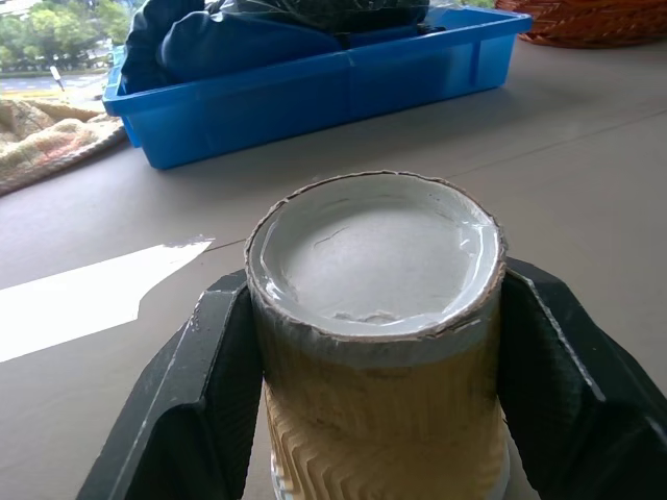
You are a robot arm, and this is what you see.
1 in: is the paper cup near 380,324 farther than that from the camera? yes
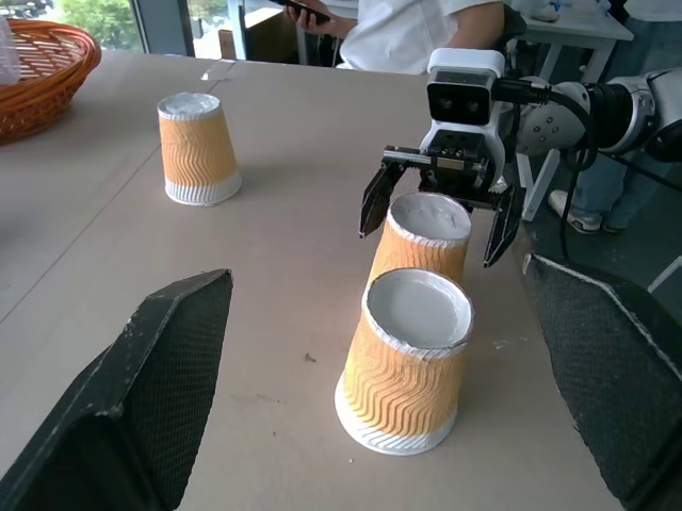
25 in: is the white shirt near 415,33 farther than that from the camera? yes
